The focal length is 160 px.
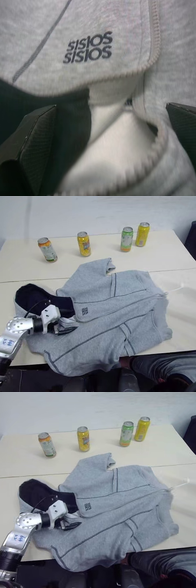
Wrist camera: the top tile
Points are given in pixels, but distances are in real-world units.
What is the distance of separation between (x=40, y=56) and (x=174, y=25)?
0.354 feet

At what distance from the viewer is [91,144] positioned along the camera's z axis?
91 mm

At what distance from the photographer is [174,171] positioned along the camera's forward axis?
0.216ft

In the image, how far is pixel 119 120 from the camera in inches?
3.99

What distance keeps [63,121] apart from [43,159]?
0.027 meters

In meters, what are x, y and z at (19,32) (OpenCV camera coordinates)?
(-0.076, -0.063, 0.153)

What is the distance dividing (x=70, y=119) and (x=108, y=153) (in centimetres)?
3.0

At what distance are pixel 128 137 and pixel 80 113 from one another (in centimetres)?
3.2

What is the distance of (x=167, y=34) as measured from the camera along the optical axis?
0.384 ft

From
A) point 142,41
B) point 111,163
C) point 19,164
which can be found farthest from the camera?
point 142,41

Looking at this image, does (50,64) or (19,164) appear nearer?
(19,164)

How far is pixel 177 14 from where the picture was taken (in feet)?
0.399

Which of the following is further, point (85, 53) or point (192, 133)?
point (85, 53)

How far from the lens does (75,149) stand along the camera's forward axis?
0.089m

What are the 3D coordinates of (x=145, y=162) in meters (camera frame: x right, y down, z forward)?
(0.019, 0.027, 0.066)

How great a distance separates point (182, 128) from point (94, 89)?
5.5 centimetres

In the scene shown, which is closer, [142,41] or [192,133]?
[192,133]

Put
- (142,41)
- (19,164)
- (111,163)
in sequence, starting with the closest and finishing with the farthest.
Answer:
(19,164), (111,163), (142,41)

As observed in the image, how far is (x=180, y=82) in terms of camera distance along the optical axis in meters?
0.106

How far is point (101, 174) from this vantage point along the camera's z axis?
0.080m

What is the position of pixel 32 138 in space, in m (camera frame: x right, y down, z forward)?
(-0.028, 0.017, 0.068)

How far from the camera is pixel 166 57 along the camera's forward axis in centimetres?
11.2
